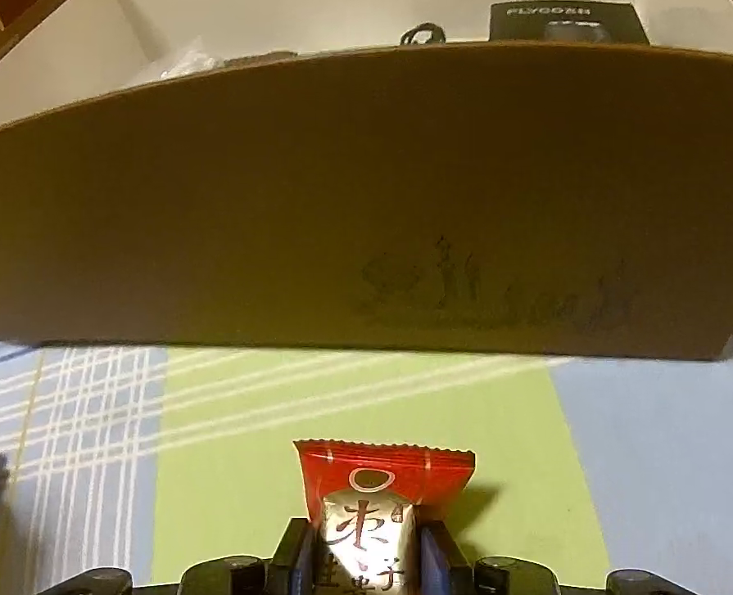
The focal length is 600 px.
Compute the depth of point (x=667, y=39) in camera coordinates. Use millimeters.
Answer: 246 millimeters.
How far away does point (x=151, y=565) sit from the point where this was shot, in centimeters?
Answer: 18.6 centimeters.
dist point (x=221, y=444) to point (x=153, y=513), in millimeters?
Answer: 36 millimeters.
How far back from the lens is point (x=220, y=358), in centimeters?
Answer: 24.2 centimeters.
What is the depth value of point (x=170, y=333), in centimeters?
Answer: 24.1 centimeters.
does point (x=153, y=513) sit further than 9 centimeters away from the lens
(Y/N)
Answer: Y.
